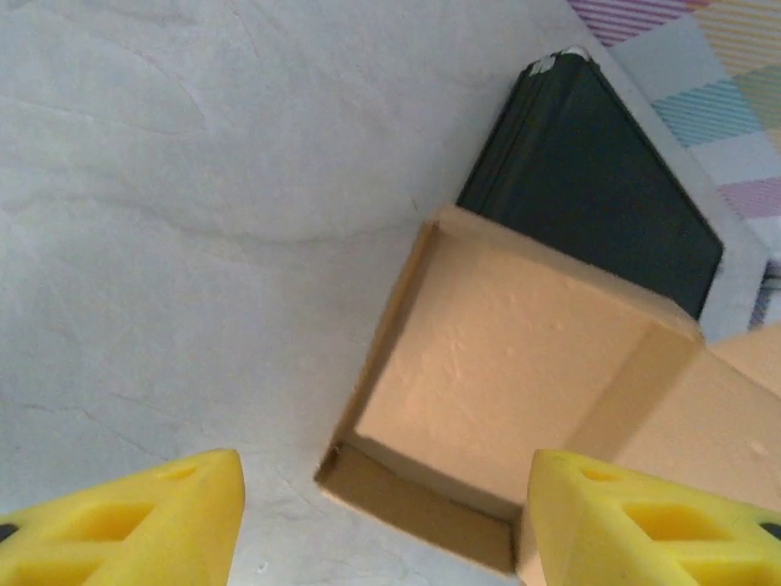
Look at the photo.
Do I correct left or right to get aligned with the box @ (510, 350)?
Right

Determine the axial distance between the fingertips and the box @ (510, 350). Report lengths in centimeters.
18.4 cm

